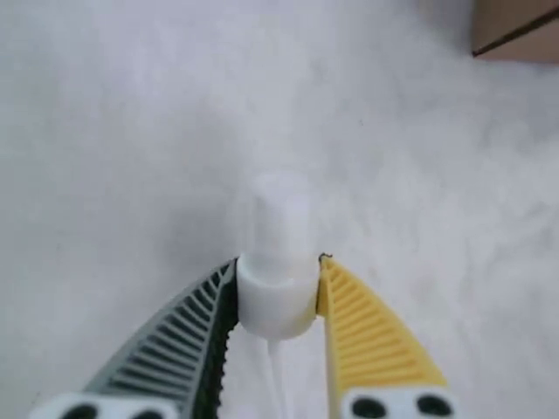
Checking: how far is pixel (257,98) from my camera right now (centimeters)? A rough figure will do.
13 cm
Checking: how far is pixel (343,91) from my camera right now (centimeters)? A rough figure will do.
14 cm
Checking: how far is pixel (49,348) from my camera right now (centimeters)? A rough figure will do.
15 cm
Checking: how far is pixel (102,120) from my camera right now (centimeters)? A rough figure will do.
14 cm
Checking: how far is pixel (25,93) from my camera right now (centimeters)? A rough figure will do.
13 cm
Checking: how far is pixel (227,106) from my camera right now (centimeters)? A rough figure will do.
14 cm
